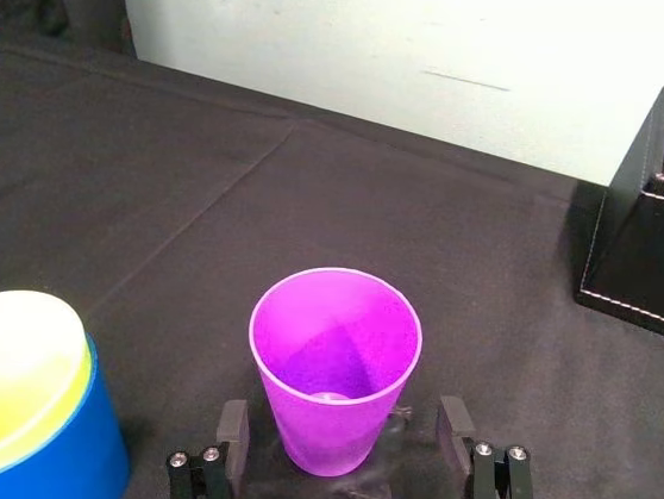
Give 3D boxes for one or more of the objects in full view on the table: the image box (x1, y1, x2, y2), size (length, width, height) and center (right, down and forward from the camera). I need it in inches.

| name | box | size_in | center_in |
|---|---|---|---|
| purple plastic cup | [250, 268, 422, 476] | [2.5, 2.4, 3.3] | [0.0, 2.3, 7.9] |

